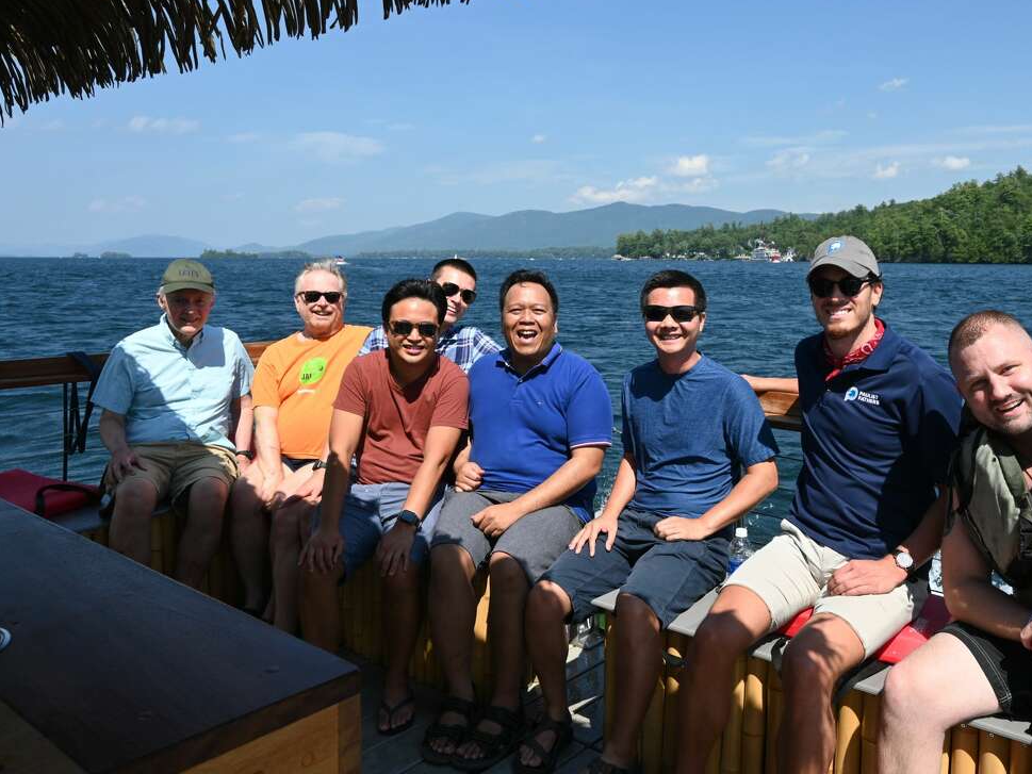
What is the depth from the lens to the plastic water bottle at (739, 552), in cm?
353.7
